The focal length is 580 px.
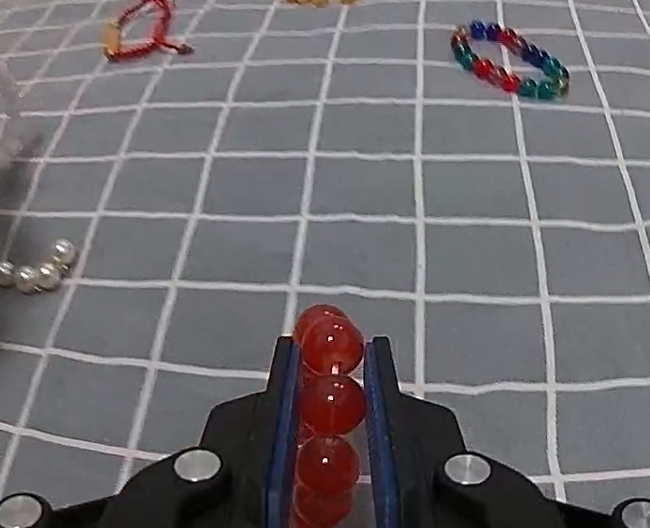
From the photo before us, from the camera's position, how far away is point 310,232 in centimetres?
24.2

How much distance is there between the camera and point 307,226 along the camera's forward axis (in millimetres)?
244

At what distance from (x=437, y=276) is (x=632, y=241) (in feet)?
0.29

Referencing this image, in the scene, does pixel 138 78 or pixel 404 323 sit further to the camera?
pixel 138 78

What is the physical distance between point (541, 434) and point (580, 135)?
152 mm

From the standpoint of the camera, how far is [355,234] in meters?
0.24

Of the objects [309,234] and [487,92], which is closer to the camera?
[309,234]

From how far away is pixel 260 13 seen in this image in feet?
1.16

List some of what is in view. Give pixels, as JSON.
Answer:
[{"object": "red round-bead bracelet", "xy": [327, 406]}]

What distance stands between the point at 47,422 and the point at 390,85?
23.0cm

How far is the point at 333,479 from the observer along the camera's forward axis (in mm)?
110

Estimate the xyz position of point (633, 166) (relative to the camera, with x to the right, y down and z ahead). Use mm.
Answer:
(147, -44, 244)

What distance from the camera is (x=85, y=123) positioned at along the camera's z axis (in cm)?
30.1

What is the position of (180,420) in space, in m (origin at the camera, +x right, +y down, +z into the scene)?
(-0.052, 0.057, 0.198)

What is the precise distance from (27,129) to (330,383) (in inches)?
11.10

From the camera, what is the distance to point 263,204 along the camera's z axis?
0.832 ft

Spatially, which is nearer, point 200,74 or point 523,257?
point 523,257

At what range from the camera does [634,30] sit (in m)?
0.31
